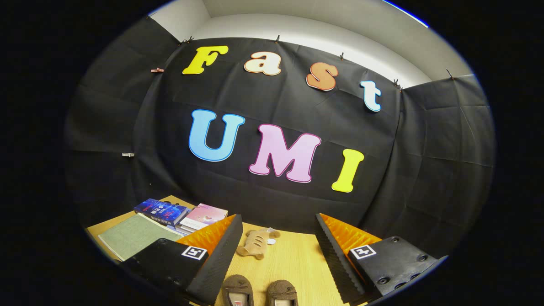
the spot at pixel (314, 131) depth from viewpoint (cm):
81
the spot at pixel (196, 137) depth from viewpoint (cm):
84
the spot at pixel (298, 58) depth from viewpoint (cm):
79
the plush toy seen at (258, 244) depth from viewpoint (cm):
50
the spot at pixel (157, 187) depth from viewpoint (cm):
86
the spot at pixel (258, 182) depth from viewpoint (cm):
83
